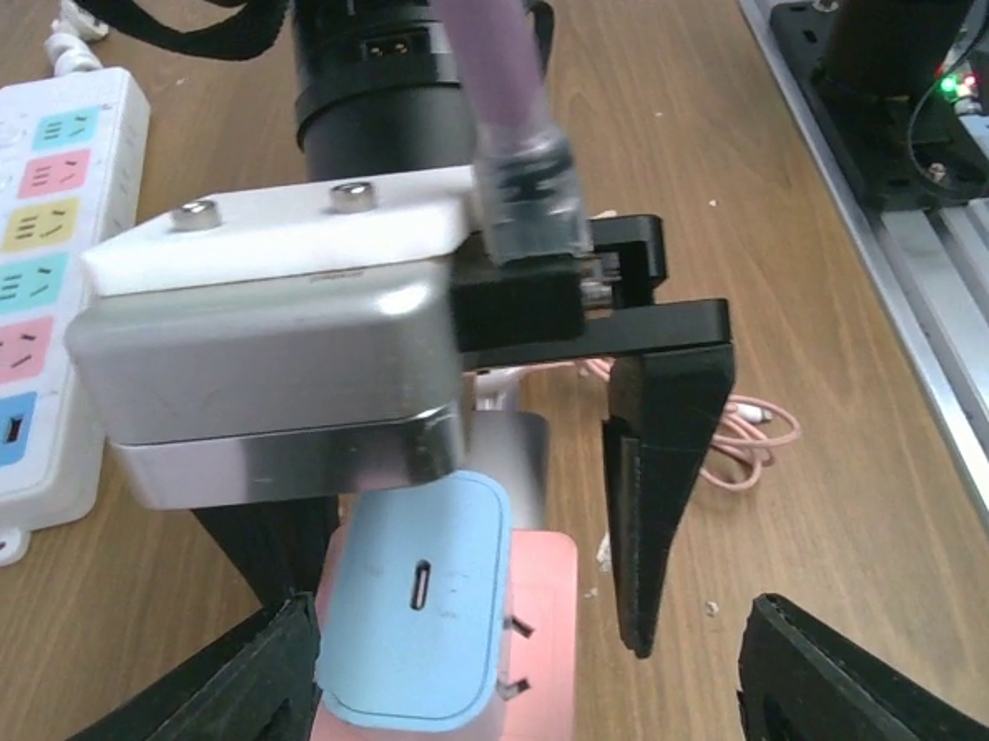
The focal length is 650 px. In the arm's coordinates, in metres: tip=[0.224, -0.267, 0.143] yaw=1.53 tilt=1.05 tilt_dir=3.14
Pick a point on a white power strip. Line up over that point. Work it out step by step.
White power strip: pixel (67, 133)
Where the gripper would land: (539, 695)
Gap right in the picture ~ -0.260 m
Gap up in the picture ~ 0.305 m
Picture right, in the arm's axes = (cos(yaw), sin(yaw)) = (cos(1.53), sin(1.53)) = (0.041, 0.999)
Picture up, in the arm's axes = (-sin(yaw), cos(yaw)) = (-0.999, 0.041)
Move = gap right * picture right + gap up * picture up = -0.260 * (0.041, 0.999) + 0.305 * (-0.999, 0.041) = (-0.315, -0.247) m
New position = tip + move = (0.224, -0.267) + (-0.315, -0.247) = (-0.091, -0.514) m
Distance to move = sqrt((-0.315)**2 + (-0.247)**2) = 0.400 m
Lined up to begin with (within 0.02 m)? 0.400 >= 0.02, so no
